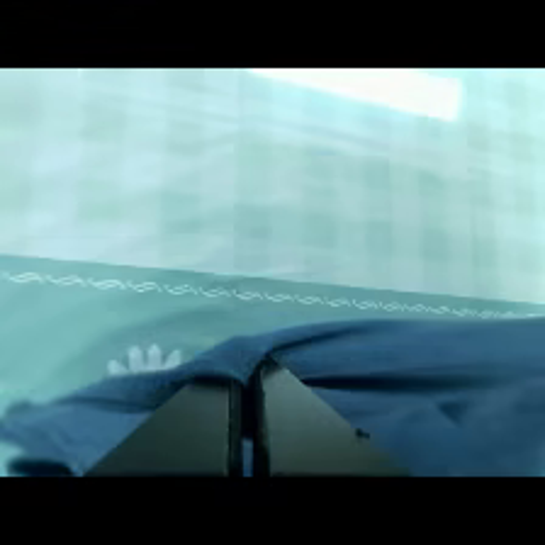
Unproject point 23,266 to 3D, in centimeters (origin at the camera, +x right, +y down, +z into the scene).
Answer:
(-19.6, -1.3, 49.6)

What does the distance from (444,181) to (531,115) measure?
197 millimetres

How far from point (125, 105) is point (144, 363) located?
25.0cm

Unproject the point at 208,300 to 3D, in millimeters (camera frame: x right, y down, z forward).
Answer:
(-43, 18, 553)

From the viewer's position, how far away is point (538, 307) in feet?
2.357

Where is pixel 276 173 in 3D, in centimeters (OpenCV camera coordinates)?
(2.3, -11.3, 61.3)

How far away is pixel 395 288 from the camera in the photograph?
64.0 centimetres

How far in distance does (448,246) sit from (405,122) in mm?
157

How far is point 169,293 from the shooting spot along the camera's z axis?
540mm

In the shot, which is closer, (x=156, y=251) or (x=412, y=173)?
(x=156, y=251)

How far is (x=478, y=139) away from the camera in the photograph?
0.734 m

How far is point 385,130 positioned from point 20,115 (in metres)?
0.396

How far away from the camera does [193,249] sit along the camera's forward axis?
1.833 ft

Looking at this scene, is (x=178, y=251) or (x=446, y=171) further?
(x=446, y=171)

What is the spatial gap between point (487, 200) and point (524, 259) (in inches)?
3.38

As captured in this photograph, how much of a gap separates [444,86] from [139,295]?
473 millimetres

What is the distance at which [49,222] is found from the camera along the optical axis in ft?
1.681

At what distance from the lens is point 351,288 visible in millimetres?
619

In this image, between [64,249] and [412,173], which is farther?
[412,173]

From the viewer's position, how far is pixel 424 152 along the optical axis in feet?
2.283

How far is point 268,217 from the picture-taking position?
598 mm
